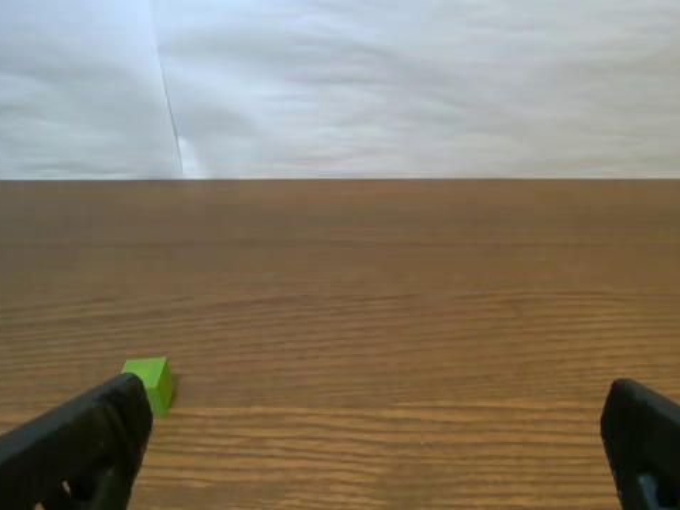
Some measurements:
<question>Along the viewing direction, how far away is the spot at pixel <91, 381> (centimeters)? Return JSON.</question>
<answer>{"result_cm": 33.7}</answer>
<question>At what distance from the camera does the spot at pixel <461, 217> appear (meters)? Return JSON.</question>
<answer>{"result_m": 0.530}</answer>
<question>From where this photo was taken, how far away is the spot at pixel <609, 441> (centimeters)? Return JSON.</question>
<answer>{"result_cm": 9.2}</answer>
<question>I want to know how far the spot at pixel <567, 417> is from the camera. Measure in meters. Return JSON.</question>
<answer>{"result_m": 0.293}</answer>
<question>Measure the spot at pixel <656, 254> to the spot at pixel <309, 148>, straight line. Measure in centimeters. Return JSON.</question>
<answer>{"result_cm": 42.2}</answer>
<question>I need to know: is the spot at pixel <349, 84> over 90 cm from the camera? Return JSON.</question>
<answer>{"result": false}</answer>
